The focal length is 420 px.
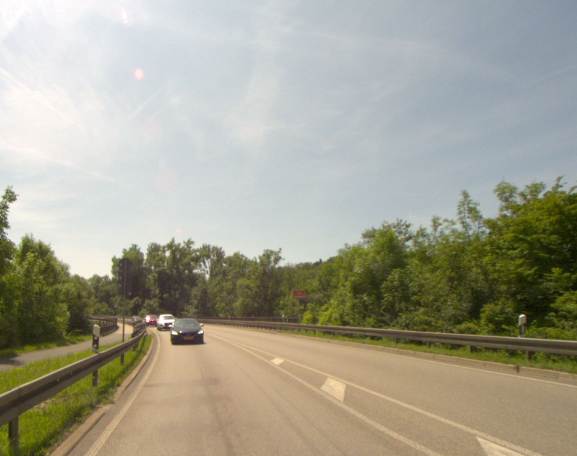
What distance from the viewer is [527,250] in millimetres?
18037

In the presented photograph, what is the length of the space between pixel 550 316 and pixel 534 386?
8324 millimetres

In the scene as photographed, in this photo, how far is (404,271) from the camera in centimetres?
2522

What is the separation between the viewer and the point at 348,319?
25279mm

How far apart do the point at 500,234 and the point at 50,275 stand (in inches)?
843

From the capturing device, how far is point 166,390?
867 centimetres

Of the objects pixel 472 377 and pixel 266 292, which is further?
pixel 266 292

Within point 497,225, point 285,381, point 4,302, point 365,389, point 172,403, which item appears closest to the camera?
point 172,403

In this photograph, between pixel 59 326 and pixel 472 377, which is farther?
pixel 59 326

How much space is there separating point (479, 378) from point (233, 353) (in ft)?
30.6

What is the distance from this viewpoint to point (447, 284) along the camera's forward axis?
1948 cm

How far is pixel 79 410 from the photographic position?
6.35 m

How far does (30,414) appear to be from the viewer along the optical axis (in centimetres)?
400

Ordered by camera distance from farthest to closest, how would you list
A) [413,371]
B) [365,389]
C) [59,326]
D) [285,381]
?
[59,326] → [413,371] → [285,381] → [365,389]

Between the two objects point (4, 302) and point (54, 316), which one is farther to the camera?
point (54, 316)

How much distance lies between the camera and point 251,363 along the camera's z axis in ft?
45.2

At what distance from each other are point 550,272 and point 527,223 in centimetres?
189

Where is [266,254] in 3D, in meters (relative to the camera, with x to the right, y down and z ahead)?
(-3.59, 3.76, 60.01)

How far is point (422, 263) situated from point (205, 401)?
19.6 m

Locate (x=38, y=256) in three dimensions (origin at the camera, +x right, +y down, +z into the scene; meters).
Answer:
(-13.57, 1.33, 20.89)

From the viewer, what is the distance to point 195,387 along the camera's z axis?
356 inches

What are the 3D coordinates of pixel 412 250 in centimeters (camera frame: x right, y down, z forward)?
(651, 148, 2560)

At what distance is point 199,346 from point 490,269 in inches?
534
